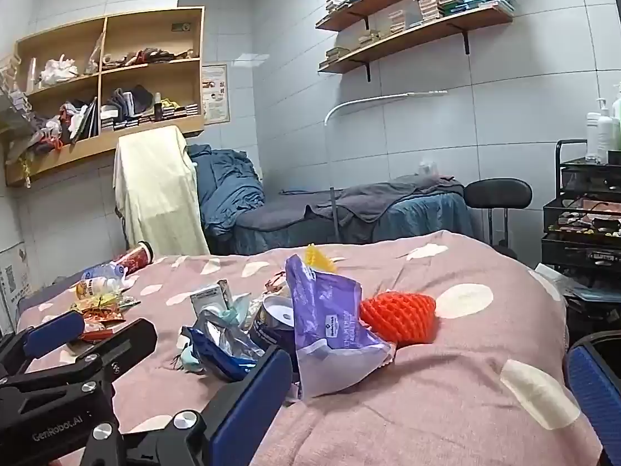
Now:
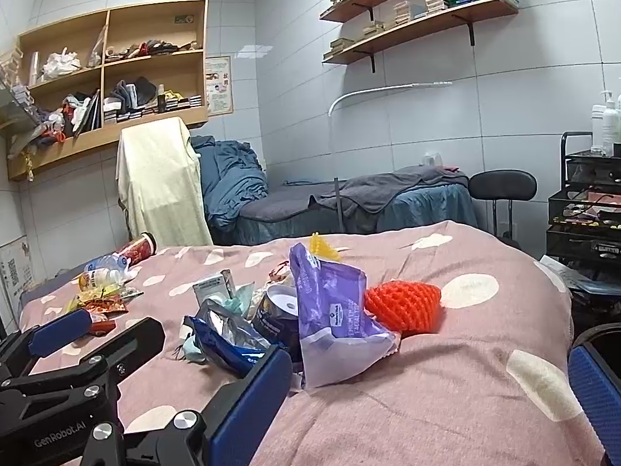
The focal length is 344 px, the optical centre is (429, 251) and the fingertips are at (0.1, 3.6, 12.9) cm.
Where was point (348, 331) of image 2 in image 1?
[344, 342]
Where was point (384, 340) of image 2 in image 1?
[379, 351]
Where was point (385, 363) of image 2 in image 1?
[381, 373]
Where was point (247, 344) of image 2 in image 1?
[244, 355]
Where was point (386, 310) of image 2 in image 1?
[381, 321]
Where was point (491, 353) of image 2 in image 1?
[485, 362]
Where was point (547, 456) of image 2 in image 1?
[541, 463]
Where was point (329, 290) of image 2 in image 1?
[325, 301]
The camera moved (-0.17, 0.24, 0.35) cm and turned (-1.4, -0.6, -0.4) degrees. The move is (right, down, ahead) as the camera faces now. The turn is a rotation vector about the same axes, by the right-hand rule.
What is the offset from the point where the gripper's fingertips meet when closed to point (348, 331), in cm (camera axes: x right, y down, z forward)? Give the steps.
Match in image 1: (344, 342)
Lens distortion: small
With the camera's turn undone = (344, 342) rotated by (1.4, 0.6, 0.4) degrees = (348, 332)
Parallax in y = 332 − 331 = 1 px, too small to triangulate
Estimated depth ≈ 24.0 cm
Right of the camera ≈ -5.9 cm
Down from the camera ≈ 5.8 cm
From the fingertips = (right, down, depth) − fingertips = (-5.9, 5.8, 24.0) − (0.1, 3.6, 12.9) = (-6.0, 2.2, 11.1) cm
Would closing now pinch that exact spot? no
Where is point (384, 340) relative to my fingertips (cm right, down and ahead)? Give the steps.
Match in image 1: (379, 351)
Lens distortion: small
With the camera's turn undone = (379, 351) rotated by (1.4, 0.6, 0.4) degrees = (382, 341)
Parallax in x = 382 − 384 = -2 px, too small to triangulate
Estimated depth ≈ 25.3 cm
Right of the camera ≈ -3.4 cm
Down from the camera ≈ 6.8 cm
From the fingertips = (right, down, depth) − fingertips = (-3.4, 6.8, 25.3) − (0.1, 3.6, 12.9) = (-3.5, 3.2, 12.4) cm
Would closing now pinch that exact spot? no
